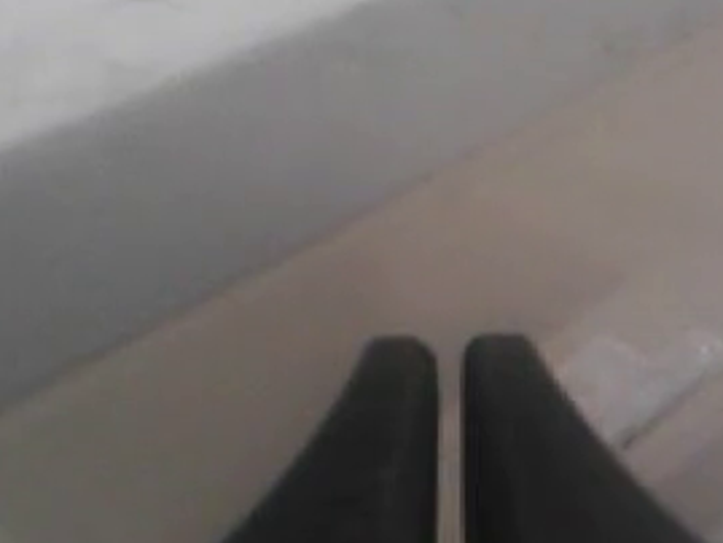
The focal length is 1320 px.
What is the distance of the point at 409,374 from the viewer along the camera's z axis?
0.107m

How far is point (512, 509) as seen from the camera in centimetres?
8.5

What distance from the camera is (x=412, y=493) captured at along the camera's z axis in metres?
0.090

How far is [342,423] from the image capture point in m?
0.099

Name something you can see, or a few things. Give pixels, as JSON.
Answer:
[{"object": "cabinet", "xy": [138, 55]}]

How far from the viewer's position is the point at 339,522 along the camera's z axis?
0.277ft
